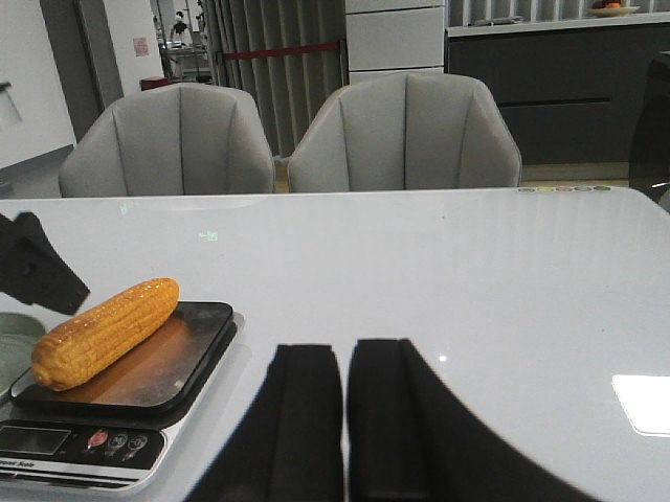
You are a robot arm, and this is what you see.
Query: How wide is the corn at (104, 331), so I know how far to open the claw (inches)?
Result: 1.8
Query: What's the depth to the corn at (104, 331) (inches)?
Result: 15.4
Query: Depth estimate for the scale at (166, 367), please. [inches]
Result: 15.5
